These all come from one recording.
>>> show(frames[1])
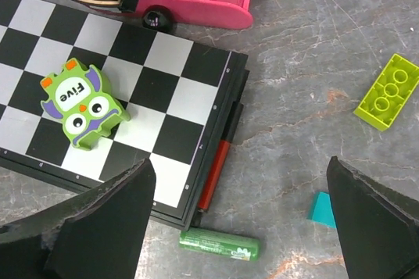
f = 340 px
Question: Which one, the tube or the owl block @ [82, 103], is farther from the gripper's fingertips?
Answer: The owl block

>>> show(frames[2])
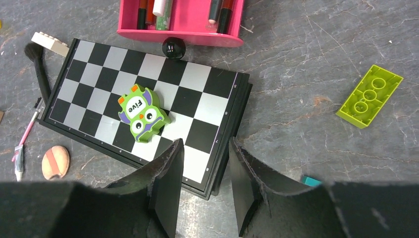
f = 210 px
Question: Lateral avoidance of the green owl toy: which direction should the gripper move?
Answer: Right

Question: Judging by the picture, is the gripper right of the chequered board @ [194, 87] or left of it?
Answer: Right

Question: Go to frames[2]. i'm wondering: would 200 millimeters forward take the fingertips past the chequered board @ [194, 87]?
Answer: Yep

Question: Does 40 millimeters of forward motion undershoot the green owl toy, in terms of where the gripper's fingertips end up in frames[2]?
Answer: Yep

